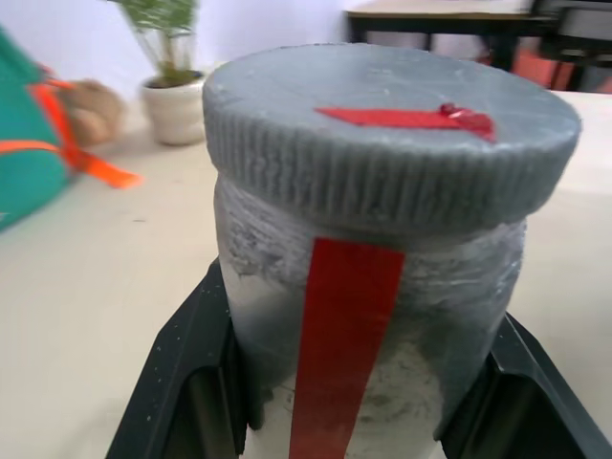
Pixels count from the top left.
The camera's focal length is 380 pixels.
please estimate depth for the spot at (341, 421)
The camera is 0.060 m from the spot at (341, 421).

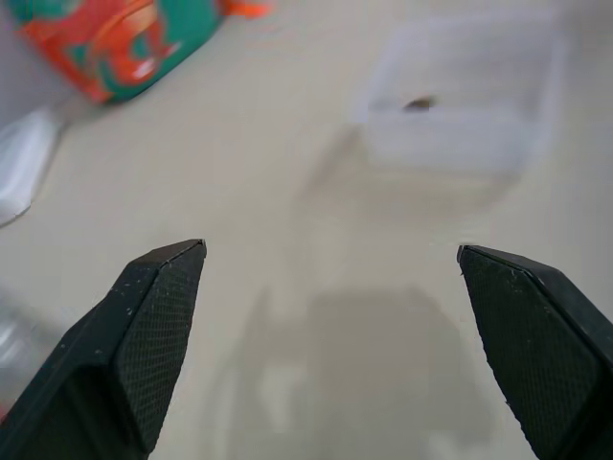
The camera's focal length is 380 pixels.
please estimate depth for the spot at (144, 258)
The camera is 0.080 m from the spot at (144, 258).

